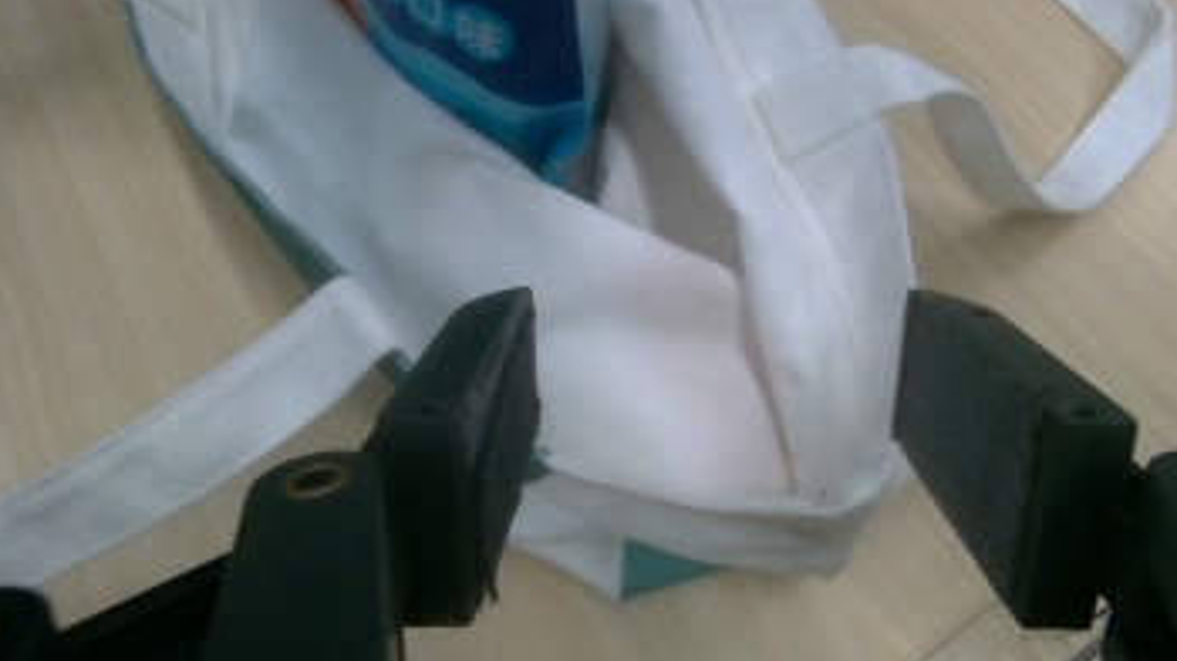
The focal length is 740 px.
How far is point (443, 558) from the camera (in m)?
0.071
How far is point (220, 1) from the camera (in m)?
0.253
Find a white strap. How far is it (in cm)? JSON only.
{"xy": [247, 406], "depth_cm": 17.0}
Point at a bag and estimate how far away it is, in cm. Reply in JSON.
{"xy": [716, 278], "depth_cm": 19.9}
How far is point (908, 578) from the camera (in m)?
0.215
